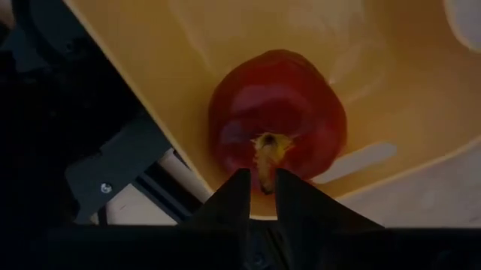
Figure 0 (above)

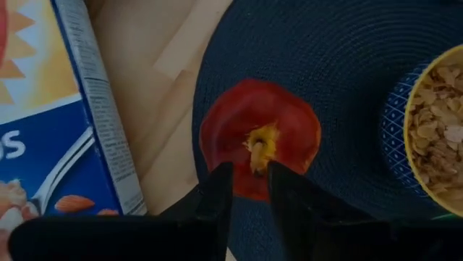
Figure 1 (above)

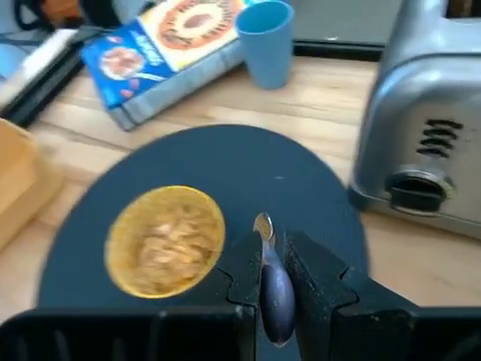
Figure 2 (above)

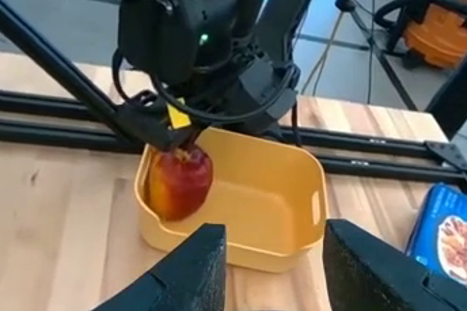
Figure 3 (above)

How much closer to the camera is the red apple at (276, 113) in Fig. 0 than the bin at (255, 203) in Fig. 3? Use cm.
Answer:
44.5 cm.
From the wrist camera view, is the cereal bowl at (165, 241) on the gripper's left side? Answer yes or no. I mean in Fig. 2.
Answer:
Yes.
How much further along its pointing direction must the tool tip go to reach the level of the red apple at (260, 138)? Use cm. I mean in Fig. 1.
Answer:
1.8 cm.
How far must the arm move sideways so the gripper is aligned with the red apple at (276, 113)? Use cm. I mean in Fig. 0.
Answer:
0.6 cm to the right.
